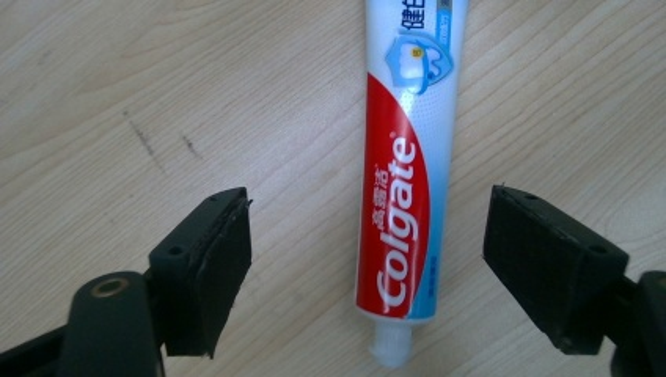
how far apart the spot at pixel column 49, row 241 and the spot at pixel column 88, row 109
Give it in inches. 3.2
Tell me how far into the scene the spot at pixel column 457, row 193 sits, measured from the camera. Give it in inches. 6.9
In three-dimensional space, how far apart are the spot at pixel column 399, row 36 and the spot at pixel column 596, row 131 in inches? 4.3
Checking: how far is the spot at pixel column 399, row 36 from my camera right now in inches? 6.1
Next, the distance between the spot at pixel column 237, row 121 and the spot at pixel column 369, row 336. Give it in inches. 5.4
What's the distance to the spot at pixel column 369, row 336 from the camera position in inches? 7.2
Find the depth of the spot at pixel column 49, row 241. Give it in inches. 7.8
